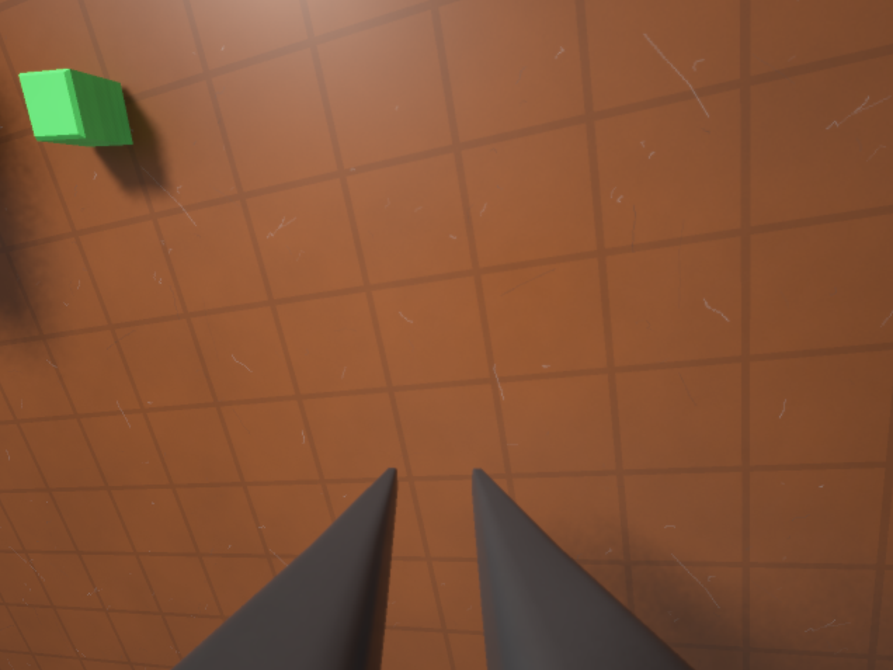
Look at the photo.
### How far from the tips of my gripper is the cube?
[A] 17 cm [B] 10 cm [C] 28 cm
A

### How far does the point at (x=812, y=576) sit to either side of the jaws?
[A] right: 14 cm [B] left: 14 cm
A

### up or down in the picture so the gripper points at the point at (x=812, y=576)
[A] up [B] down
B

